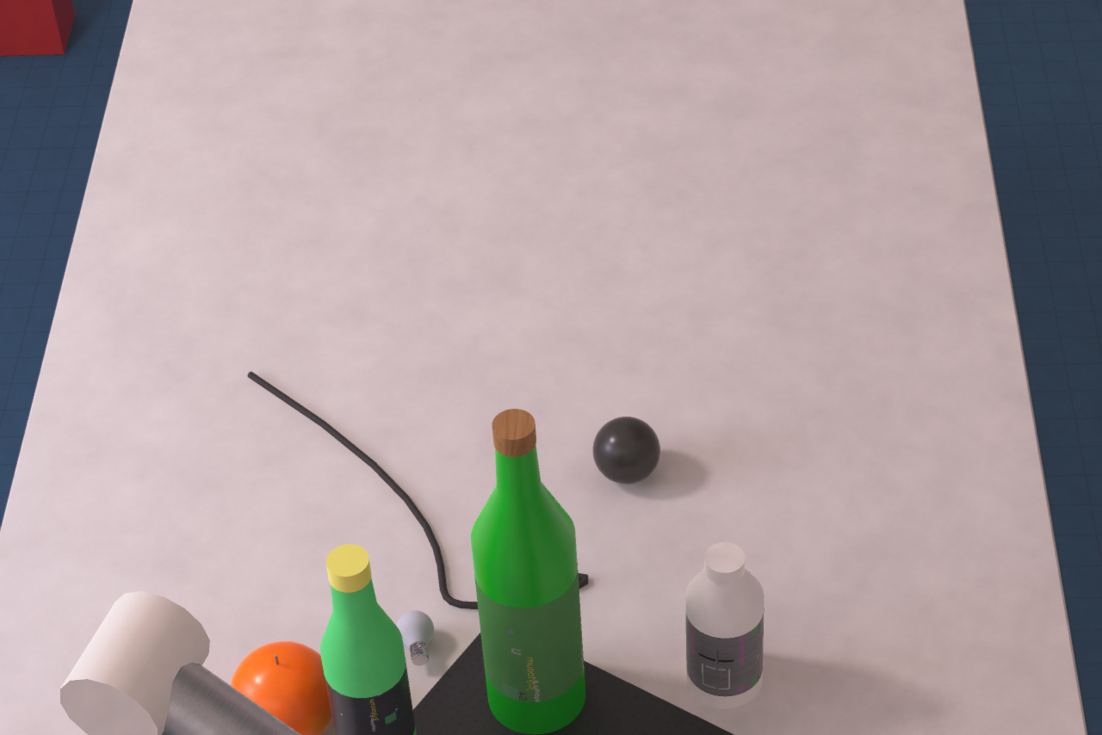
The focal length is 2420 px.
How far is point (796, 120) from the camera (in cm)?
237.2
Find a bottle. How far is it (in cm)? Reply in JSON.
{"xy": [724, 630], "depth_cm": 179.5}
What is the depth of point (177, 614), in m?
1.251
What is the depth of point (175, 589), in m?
1.976
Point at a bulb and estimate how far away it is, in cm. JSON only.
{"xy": [416, 634], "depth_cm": 189.6}
